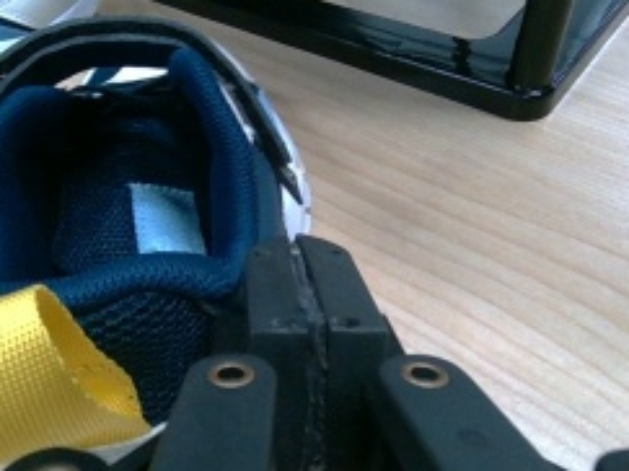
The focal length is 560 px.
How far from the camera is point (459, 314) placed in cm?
19.2

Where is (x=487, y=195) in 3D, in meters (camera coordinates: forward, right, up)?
(0.225, 0.065, 0.015)

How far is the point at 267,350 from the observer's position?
7.7 cm

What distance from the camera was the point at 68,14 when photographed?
0.976ft

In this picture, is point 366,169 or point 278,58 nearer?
point 366,169

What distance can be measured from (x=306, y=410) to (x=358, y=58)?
0.761 feet

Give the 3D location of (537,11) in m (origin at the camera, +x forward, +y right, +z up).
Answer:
(0.223, 0.082, 0.083)

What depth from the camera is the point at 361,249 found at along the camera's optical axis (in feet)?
0.695

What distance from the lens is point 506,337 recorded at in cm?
18.6

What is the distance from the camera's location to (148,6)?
345mm

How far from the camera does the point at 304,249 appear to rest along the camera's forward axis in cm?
10.5

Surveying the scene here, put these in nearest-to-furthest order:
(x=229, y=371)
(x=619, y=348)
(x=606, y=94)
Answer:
(x=229, y=371), (x=619, y=348), (x=606, y=94)

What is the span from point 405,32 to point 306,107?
6.1 cm

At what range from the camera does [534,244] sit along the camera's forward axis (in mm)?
209

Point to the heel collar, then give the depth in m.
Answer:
(156, 293), 0.092 m

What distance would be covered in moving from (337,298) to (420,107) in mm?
194

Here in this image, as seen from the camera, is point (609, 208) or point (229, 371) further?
point (609, 208)

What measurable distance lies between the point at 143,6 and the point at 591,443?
1.075 ft
